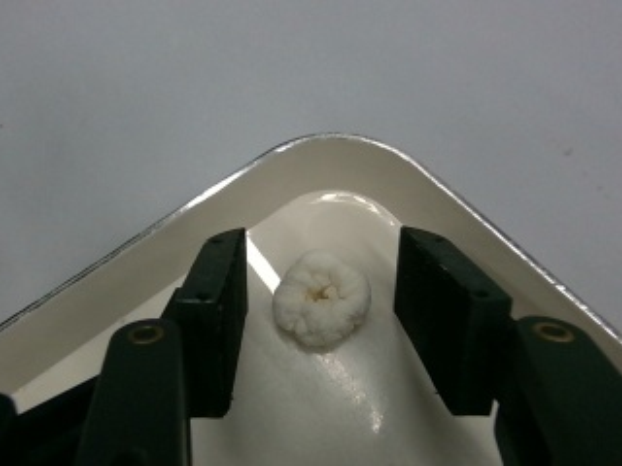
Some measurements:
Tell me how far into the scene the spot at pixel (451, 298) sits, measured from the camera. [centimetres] 7.3
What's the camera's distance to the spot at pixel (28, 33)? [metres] 0.168
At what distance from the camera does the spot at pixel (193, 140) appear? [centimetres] 14.3
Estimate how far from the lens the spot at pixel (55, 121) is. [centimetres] 14.7
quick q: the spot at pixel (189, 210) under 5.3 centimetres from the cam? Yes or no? no
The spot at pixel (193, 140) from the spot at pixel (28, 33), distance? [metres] 0.097
